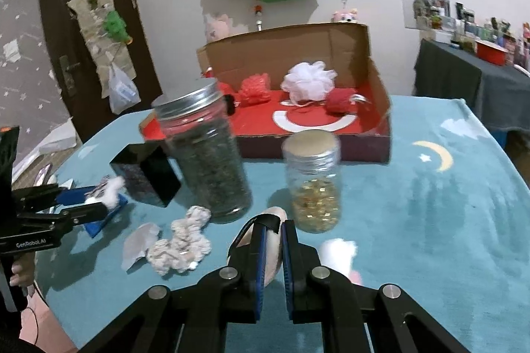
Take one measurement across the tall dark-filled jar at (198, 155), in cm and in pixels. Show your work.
Actual size ~ 5.2 cm
Edge pixels: (178, 163), (236, 142)
Size in pixels = sqrt((236 - 178)**2 + (163 - 142)**2) = 62 px
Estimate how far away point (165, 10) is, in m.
1.20
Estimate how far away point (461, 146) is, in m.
0.24
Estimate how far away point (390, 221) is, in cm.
18.1
